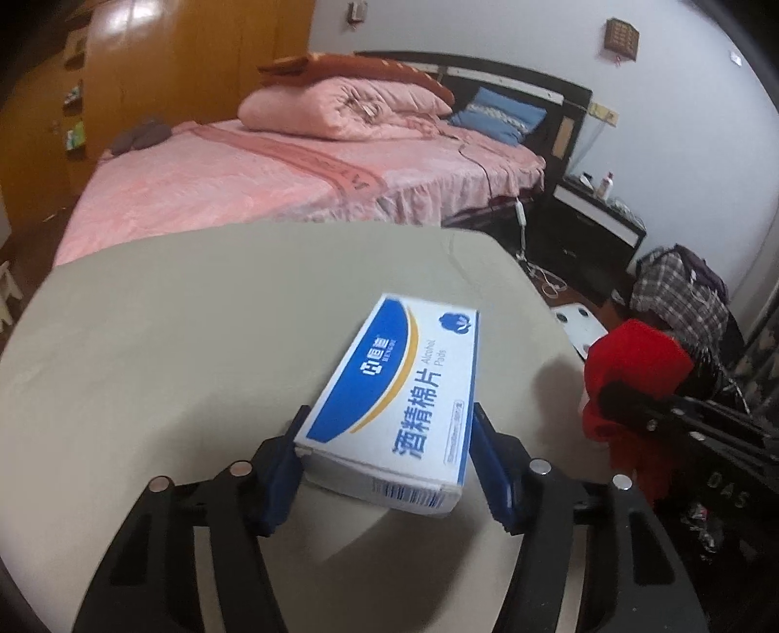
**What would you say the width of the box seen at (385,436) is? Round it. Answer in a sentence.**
To fit around the box seen at (385,436), the fingers should spread 5 centimetres.

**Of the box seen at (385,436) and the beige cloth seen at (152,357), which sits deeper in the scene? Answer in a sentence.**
Of the box seen at (385,436) and the beige cloth seen at (152,357), the one farther from the camera is the beige cloth.

